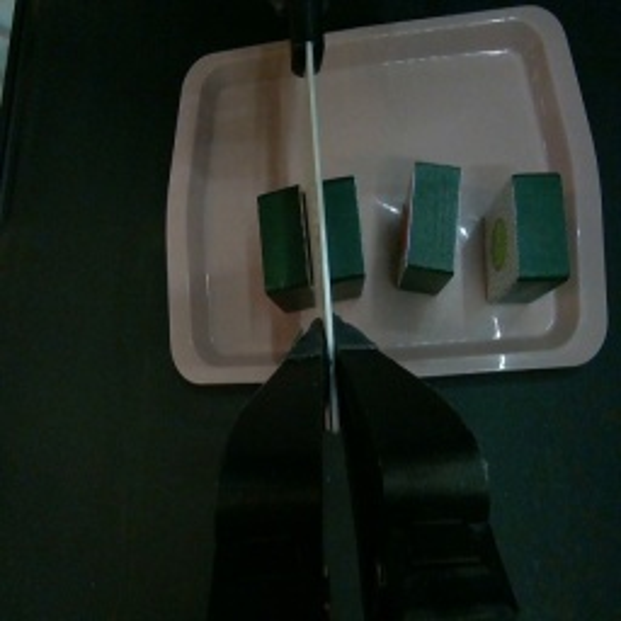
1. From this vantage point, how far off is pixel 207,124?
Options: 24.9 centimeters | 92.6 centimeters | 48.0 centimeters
24.9 centimeters
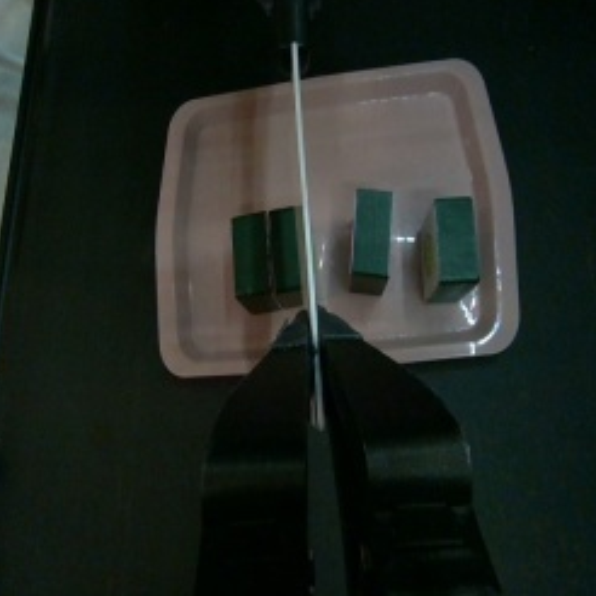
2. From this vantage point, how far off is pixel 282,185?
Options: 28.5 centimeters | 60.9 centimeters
28.5 centimeters
